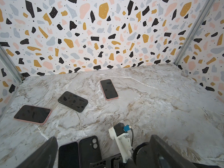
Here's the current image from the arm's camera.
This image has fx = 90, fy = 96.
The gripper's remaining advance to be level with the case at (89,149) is 15.8 centimeters.
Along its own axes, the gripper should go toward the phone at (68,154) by 12.1 centimeters left and 26.3 centimeters down.
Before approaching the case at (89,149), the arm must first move 4.9 centimeters left and 26.0 centimeters down.
